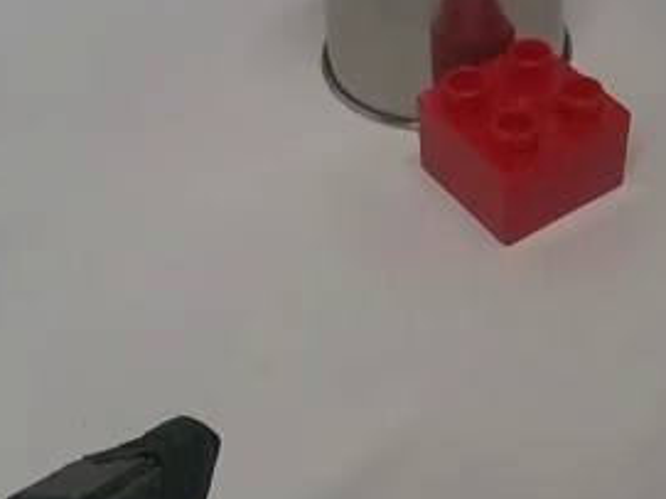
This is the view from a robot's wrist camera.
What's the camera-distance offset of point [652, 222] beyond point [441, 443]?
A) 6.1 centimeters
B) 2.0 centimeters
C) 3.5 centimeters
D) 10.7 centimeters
C)
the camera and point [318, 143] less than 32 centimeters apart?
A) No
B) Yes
B)
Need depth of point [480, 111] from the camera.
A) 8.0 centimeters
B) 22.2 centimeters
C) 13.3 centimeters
B)
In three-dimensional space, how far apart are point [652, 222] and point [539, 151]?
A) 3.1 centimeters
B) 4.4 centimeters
A)
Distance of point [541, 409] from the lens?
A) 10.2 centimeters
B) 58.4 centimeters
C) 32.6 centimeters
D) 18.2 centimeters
D)
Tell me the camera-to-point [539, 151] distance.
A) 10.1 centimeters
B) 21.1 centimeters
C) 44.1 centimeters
B)
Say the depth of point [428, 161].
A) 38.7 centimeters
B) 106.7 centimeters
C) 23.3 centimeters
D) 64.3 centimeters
C)
